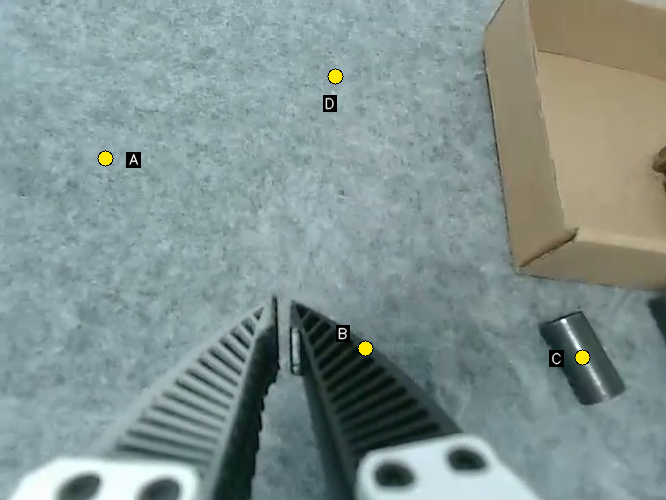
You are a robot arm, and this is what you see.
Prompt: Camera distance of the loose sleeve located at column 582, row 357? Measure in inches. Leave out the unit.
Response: 7.1

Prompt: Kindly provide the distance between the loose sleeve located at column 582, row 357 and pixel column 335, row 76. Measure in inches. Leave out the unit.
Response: 6.2

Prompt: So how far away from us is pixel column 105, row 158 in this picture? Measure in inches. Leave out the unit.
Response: 7.1

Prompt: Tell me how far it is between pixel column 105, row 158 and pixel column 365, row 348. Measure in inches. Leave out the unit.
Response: 5.1

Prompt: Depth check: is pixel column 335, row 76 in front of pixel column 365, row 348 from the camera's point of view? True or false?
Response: False.

